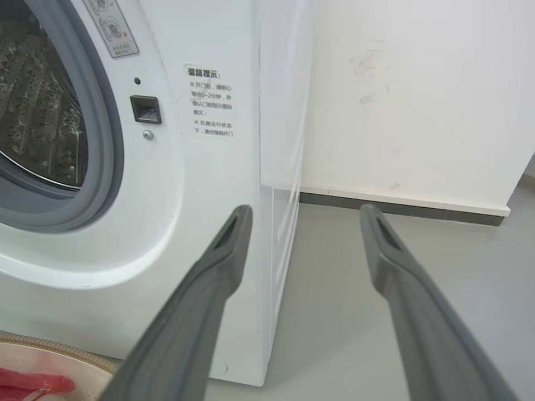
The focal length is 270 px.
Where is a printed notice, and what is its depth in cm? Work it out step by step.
Pixel: (210, 91)
Edges: (210, 67), (210, 135)
Size in the image = 135 - 67 = 68 px
Real size ≈ 4.8 cm
Distance from the camera = focal length * real size / size in the image = 270 * 4.8 / 68 = 19.1 cm
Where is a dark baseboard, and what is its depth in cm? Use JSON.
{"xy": [309, 198], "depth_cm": 97.8}
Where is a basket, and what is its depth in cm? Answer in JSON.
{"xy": [22, 354], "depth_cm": 38.4}
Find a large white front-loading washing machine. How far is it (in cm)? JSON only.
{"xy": [126, 102], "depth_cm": 22.8}
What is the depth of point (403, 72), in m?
0.722
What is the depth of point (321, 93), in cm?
78.5
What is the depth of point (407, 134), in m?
0.805
